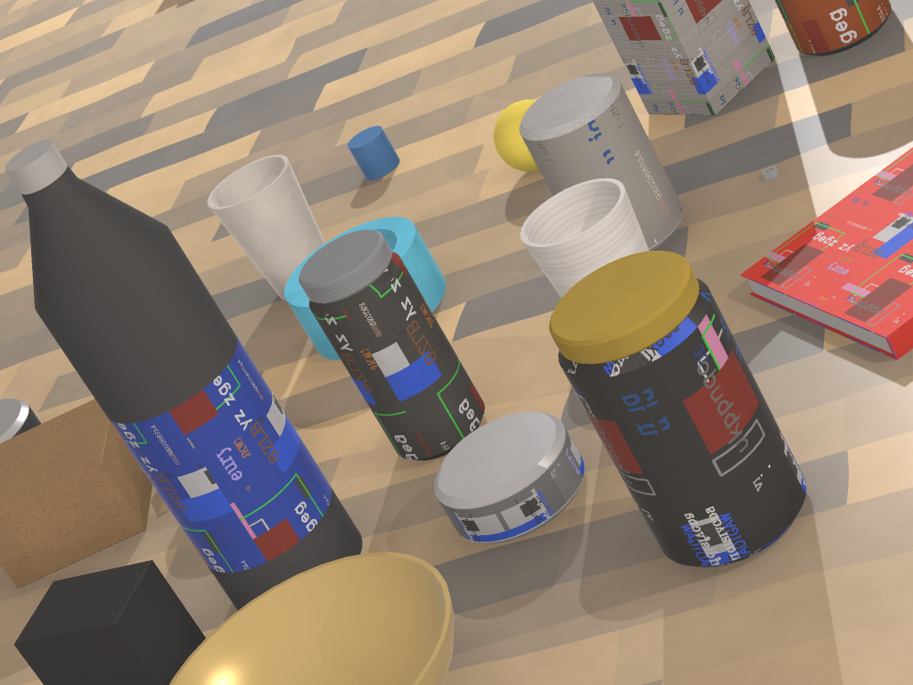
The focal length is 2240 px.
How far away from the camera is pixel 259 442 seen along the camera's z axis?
4.229 ft

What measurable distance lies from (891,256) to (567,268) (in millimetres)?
189

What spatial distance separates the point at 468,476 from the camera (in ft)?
4.242

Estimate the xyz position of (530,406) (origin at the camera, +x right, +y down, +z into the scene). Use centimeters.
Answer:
(4.6, 4.0, 140.0)

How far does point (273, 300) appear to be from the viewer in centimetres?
172.0

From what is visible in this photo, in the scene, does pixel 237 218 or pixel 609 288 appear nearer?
pixel 609 288

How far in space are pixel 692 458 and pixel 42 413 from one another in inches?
30.08

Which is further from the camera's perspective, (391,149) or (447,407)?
(391,149)

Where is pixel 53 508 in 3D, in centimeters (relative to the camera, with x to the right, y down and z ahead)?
(-26.9, 11.1, 149.5)

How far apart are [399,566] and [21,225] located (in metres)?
1.023

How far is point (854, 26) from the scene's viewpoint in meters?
1.593

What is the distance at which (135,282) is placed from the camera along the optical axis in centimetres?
123.0

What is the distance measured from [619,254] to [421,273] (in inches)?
10.95

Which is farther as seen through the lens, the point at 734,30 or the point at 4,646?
the point at 734,30

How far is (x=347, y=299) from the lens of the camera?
134.4 centimetres

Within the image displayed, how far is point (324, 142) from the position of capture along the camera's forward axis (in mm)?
1945

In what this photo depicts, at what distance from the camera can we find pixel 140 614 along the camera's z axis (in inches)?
51.19
